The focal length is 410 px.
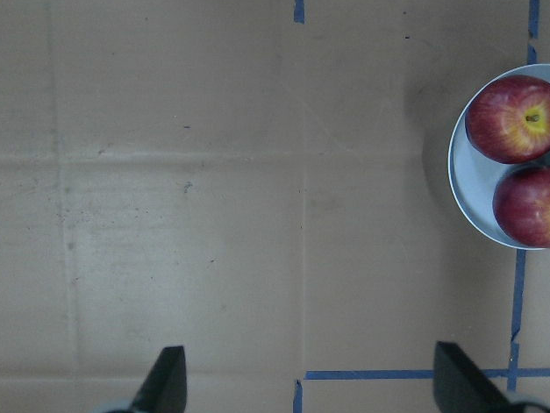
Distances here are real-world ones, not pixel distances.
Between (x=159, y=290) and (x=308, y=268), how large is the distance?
161mm

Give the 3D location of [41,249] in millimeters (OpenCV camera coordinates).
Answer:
(-246, 45, 429)

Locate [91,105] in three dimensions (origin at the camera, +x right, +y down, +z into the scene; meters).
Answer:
(-0.186, -0.102, 0.414)

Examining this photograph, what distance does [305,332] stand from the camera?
441mm

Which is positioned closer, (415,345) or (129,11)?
(129,11)

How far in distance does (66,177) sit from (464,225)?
1.375 ft

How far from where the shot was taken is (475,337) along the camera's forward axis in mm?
443

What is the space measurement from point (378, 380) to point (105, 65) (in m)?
0.441

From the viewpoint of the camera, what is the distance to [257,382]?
447 millimetres

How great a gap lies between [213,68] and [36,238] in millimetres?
257

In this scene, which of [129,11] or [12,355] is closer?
[129,11]

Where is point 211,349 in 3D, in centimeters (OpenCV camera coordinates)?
(-6.9, 15.6, 44.2)

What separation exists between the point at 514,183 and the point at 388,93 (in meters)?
0.149

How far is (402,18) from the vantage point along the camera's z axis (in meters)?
0.406

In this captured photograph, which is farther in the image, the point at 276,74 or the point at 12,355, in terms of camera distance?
the point at 12,355

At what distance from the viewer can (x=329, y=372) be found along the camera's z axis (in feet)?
1.465

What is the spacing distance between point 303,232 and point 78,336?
267 mm

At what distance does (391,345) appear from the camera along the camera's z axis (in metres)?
0.444

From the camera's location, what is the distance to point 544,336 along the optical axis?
0.443 metres

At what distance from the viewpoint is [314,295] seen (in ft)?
1.434

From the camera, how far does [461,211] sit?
1.401 ft
